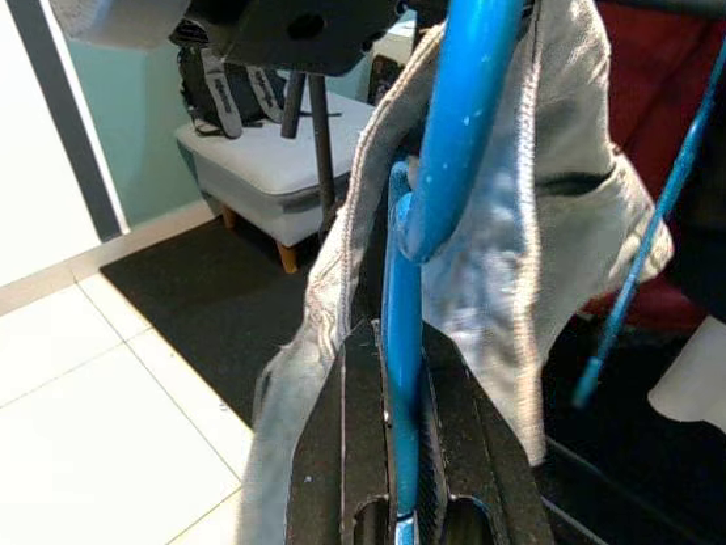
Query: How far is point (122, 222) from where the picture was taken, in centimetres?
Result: 145.5
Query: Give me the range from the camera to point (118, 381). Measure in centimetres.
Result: 116.3
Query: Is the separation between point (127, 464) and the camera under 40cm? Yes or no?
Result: No.
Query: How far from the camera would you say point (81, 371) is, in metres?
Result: 1.181
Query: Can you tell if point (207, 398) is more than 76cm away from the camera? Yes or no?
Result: Yes.
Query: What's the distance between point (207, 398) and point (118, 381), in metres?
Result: 0.218
